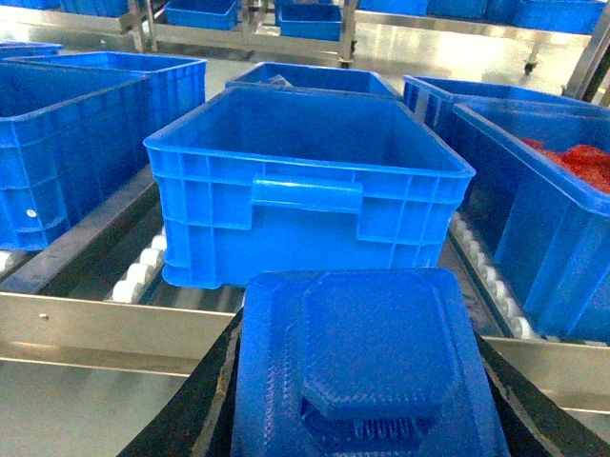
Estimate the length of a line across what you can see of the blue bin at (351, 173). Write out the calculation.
Actual span ~ 30.5 cm
Opposite edges: (161, 194), (464, 162)
Span in the image = sqrt((464 - 161)**2 + (194 - 162)**2) = 305 px
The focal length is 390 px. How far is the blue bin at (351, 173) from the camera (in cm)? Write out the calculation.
Depth = focal length * actual span / span in the image = 390 * 30.5 / 305 = 39.0 cm
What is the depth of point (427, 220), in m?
0.380
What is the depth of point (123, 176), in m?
0.660
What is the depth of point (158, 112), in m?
0.823
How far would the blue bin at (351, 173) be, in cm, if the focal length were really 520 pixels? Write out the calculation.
Depth = focal length * actual span / span in the image = 520 * 30.5 / 305 = 52.0 cm
